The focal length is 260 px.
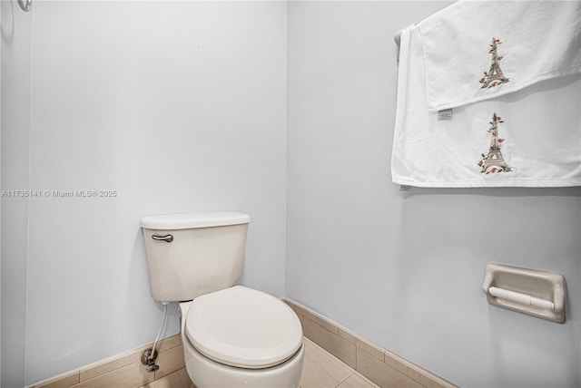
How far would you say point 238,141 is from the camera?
135 cm

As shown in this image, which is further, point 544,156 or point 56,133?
point 56,133

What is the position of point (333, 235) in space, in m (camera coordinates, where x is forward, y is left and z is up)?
(1.26, -0.21, -0.20)

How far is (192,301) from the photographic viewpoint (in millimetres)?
1057

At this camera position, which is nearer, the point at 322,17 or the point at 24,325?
the point at 24,325

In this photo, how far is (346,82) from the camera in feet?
3.94

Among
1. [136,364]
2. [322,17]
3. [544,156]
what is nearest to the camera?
[544,156]

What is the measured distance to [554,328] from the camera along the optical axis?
70cm

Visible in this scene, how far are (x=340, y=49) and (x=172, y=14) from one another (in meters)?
0.76

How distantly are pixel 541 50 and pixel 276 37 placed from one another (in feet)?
3.99

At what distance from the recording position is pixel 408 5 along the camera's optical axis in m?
0.98

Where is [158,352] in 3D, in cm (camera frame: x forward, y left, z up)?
(113, 56, -68)

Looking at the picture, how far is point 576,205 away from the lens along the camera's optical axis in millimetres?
666

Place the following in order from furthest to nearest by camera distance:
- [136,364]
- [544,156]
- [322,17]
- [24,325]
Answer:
[322,17], [136,364], [24,325], [544,156]

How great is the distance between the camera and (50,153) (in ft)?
3.03

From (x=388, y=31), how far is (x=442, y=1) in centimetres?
20

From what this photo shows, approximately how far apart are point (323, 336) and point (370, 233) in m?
0.60

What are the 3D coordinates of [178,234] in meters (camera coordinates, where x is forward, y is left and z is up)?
(1.00, 0.42, -0.15)

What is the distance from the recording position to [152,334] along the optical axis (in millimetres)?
1124

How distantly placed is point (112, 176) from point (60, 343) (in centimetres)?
63

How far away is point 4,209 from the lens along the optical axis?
0.79 meters

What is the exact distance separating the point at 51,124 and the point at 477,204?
1.45 m

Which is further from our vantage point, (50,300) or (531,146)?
(50,300)
